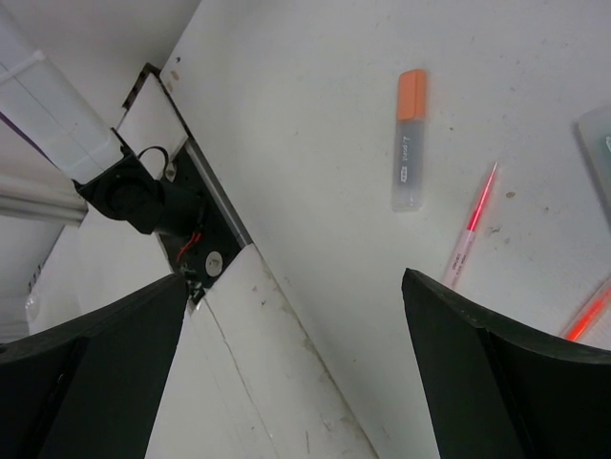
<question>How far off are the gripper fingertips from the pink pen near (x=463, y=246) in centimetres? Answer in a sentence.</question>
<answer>The gap from the gripper tips to the pink pen near (x=463, y=246) is around 17.0 centimetres.</answer>
